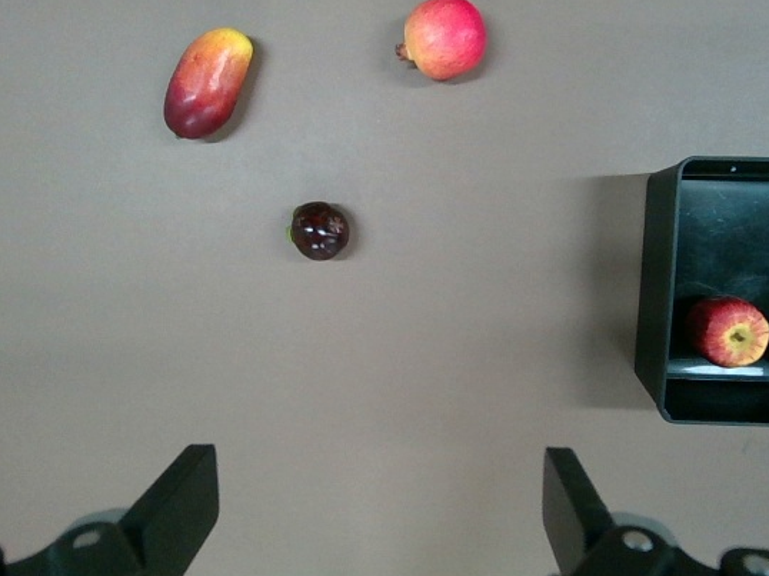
Operator: Which way must you shift to be aligned with the pinkish-red fruit located at (443, 30): left or right?
Robot: Right
Operator: Determine the vertical component, in the gripper camera image, of the pinkish-red fruit located at (443, 30)'s offset from the gripper's pointing line. A rough figure will do.
Robot: Up 247mm
